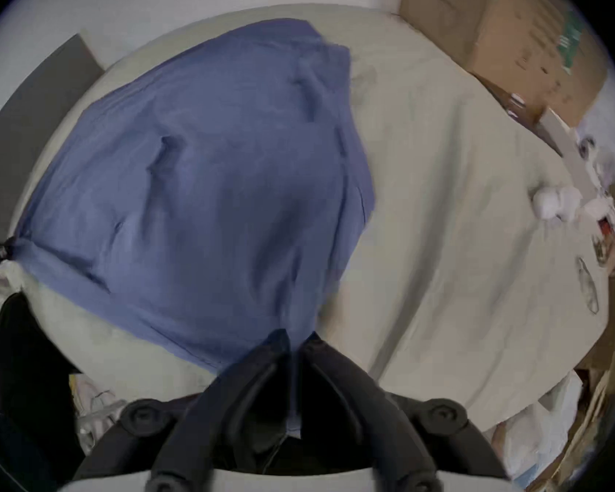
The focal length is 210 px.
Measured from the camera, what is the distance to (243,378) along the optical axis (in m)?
0.063

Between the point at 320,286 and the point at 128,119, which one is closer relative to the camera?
the point at 320,286

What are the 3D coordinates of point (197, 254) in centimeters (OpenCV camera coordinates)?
(-8.1, 0.6, 14.0)

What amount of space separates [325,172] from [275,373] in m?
0.134

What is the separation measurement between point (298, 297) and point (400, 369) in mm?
84

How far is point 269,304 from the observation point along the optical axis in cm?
12.8

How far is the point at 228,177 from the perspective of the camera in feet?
0.507

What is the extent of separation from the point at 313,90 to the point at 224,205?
14.6 centimetres

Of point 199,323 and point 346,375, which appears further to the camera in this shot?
point 199,323

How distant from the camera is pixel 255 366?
0.234 feet

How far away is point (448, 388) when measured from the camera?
10.5cm

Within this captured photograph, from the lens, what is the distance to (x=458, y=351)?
0.113 meters

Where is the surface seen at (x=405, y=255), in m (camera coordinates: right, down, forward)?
(0.068, 0.006, 0.134)

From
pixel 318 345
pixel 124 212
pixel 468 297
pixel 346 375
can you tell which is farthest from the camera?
pixel 124 212

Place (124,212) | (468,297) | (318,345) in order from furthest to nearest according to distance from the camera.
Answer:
(124,212), (468,297), (318,345)

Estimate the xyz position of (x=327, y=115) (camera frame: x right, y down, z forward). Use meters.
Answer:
(0.020, -0.119, 0.167)

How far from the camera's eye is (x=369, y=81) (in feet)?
0.644

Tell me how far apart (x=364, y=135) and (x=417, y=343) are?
0.170 metres

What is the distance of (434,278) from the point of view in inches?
5.07

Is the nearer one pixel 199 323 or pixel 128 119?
pixel 199 323

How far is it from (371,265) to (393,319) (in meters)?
0.038

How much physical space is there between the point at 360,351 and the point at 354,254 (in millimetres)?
63

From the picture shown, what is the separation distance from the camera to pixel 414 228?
14.0cm
